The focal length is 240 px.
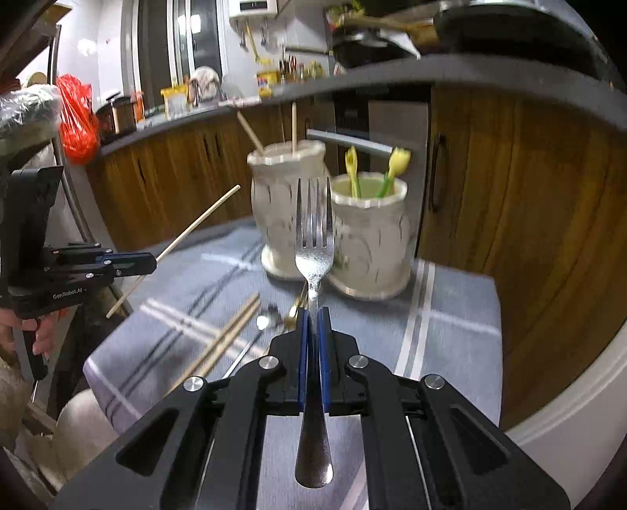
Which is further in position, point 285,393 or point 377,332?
point 377,332

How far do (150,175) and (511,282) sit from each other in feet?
4.989

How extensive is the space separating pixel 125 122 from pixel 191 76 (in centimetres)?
51.2

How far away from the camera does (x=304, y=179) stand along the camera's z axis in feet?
0.718

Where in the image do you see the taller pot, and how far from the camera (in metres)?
(282,204), 0.225 metres

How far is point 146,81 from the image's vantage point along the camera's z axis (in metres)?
1.156

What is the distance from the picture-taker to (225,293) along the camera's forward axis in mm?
290

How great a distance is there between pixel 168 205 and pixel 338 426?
1413mm

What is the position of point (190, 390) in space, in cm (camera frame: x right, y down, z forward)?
(-3.7, 4.2, 6.0)

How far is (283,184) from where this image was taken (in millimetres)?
217

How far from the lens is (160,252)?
130.7cm

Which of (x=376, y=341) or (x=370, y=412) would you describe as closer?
(x=370, y=412)

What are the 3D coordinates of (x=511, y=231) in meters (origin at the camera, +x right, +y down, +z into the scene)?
(0.296, -0.038, 0.262)

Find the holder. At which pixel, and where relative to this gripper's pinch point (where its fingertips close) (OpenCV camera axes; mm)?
[368,239], offset (49, -52, 75)

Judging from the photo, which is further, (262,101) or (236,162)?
(236,162)

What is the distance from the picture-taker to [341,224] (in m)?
0.211

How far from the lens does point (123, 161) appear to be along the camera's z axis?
37.60 inches

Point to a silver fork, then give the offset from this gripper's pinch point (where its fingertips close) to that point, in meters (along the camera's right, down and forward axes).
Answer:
(313, 243), offset (0.001, -0.045, 0.025)

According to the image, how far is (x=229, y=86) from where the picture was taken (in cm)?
130.5

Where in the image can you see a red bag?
(77, 117)

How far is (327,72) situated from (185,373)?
182.9 centimetres
